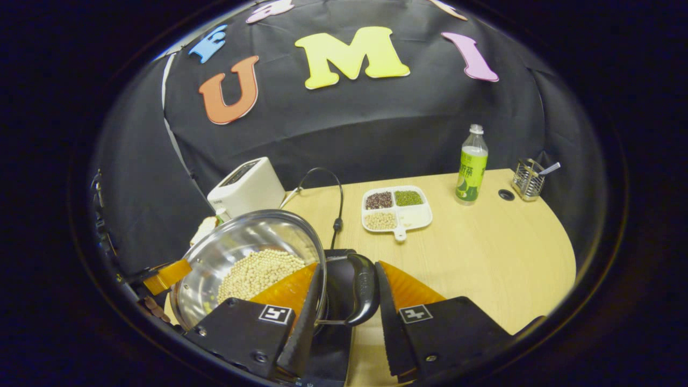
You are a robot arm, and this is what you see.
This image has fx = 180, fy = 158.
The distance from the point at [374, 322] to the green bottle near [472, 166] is 0.38m.
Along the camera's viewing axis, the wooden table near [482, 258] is 0.23m out.
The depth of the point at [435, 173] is 0.61m.
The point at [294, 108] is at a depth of 0.51m.
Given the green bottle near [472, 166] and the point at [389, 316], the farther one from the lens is the green bottle near [472, 166].
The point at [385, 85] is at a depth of 0.44m.
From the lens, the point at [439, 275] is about 0.24m away.
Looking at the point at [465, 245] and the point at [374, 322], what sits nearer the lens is the point at [374, 322].
